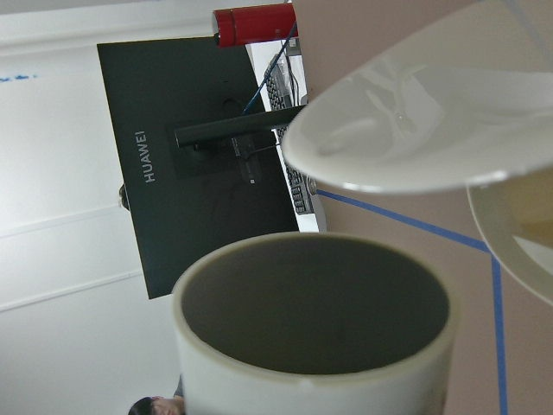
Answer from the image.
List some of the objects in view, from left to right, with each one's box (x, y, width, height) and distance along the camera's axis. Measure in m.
black computer monitor: [98, 37, 200, 261]; 0.785 m
white cup: [173, 233, 286, 182]; 0.154 m
red bottle: [213, 3, 83, 45]; 0.726 m

